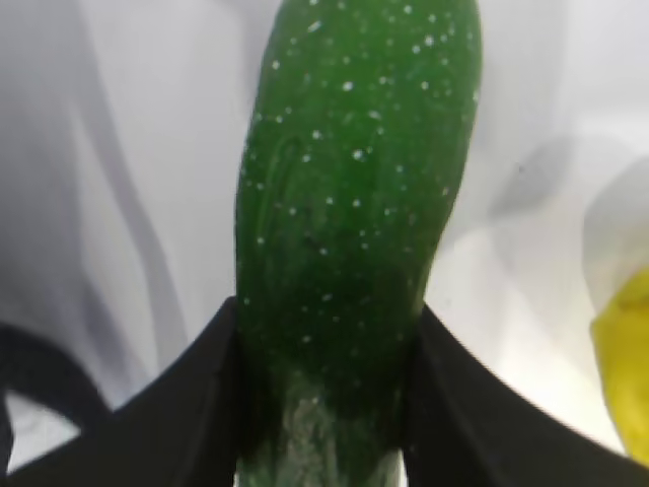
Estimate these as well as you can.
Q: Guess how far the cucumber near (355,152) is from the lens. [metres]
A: Approximately 0.07 metres.
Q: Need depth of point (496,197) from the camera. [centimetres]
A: The camera is 12 centimetres from point (496,197).
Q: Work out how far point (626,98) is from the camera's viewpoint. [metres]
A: The depth is 0.11 metres.
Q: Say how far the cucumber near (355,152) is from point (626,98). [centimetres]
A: Around 7 centimetres.
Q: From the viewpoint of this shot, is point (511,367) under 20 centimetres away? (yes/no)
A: yes
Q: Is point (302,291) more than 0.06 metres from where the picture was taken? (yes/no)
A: yes
